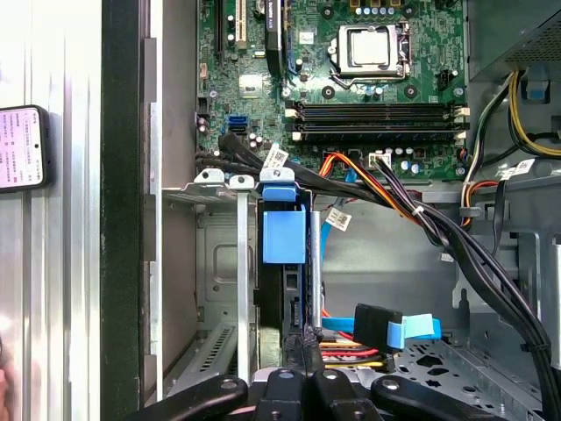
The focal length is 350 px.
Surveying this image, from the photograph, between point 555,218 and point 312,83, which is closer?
point 555,218

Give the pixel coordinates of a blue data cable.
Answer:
[404, 330]

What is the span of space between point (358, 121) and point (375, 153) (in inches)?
1.45

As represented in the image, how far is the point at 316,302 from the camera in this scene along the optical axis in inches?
7.25

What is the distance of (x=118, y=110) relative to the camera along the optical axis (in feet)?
0.52

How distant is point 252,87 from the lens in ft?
1.04

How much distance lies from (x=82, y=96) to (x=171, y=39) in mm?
147

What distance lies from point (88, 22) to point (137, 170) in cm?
27.9

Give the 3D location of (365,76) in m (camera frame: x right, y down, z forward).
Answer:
(0.078, -0.126, 0.315)

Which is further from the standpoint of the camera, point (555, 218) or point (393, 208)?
point (393, 208)

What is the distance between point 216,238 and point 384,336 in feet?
0.66

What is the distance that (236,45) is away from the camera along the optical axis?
0.32m

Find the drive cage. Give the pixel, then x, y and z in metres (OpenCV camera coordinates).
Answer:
[218,264], at (-0.059, 0.047, 0.328)

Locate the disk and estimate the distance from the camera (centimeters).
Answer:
(284, 236), 17.4 centimeters

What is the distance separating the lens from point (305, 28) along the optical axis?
1.047ft

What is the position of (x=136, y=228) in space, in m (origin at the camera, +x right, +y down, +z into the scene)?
(-0.066, 0.006, 0.158)

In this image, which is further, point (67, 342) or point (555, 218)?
point (67, 342)

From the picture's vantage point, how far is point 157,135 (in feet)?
0.54

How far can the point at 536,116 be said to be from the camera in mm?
322

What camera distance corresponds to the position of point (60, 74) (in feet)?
1.11
